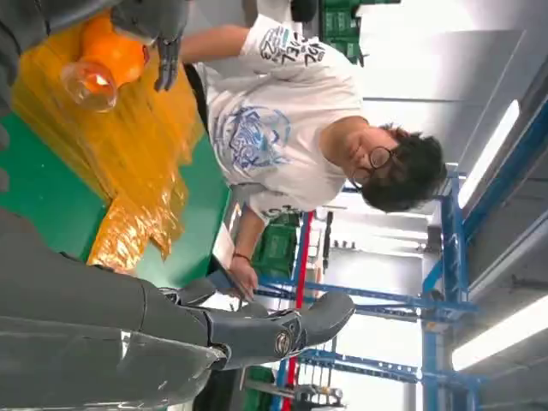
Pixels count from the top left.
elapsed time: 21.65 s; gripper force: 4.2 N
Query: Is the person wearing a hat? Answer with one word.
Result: No
Query: Of the spot at pixel [17, 94] and the spot at pixel [297, 134], which has the smaller depth?
Result: The spot at pixel [17, 94].
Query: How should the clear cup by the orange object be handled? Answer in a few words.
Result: Grip it gently to avoid crushing it.
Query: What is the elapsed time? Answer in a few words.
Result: 21.65 s
Query: Which one is more distant from the lens: the white T-shirt at [275, 120] or the spot at pixel [279, 224]?
Result: The spot at pixel [279, 224].
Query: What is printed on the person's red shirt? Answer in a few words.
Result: The shirt is white, with a blue design.
